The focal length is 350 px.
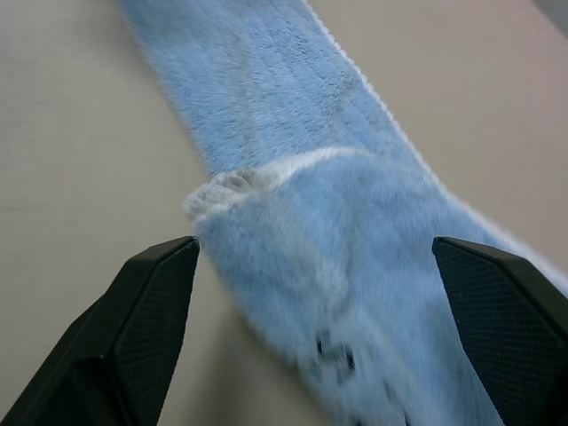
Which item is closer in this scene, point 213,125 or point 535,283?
point 535,283

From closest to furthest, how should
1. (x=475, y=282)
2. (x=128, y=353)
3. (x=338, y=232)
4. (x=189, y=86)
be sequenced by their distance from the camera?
(x=128, y=353) < (x=475, y=282) < (x=338, y=232) < (x=189, y=86)

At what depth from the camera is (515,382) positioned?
0.070 metres

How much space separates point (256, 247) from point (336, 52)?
15.2cm

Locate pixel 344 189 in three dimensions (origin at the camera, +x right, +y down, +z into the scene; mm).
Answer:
(27, -9, 143)

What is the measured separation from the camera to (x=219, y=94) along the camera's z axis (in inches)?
6.80

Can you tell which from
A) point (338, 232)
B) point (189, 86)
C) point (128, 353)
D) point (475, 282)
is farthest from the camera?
point (189, 86)

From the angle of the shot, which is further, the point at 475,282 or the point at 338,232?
the point at 338,232

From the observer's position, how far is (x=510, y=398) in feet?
0.232

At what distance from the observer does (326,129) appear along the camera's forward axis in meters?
0.174

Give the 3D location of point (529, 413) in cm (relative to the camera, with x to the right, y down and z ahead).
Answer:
(4.8, 3.9, 6.7)

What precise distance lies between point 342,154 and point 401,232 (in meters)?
0.043

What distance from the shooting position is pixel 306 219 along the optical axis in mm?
119

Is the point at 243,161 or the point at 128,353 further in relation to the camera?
the point at 243,161

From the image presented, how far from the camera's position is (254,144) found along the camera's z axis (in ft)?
0.521

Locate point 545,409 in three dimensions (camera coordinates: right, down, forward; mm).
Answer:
(49, 37, 64)

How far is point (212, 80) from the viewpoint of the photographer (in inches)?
6.94

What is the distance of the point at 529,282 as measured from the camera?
0.068m

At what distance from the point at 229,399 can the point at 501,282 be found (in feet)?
0.244

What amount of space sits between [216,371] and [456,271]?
0.070 meters

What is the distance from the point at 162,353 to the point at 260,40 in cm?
17.7

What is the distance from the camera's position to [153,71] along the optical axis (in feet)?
0.575

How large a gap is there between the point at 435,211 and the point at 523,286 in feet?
0.290
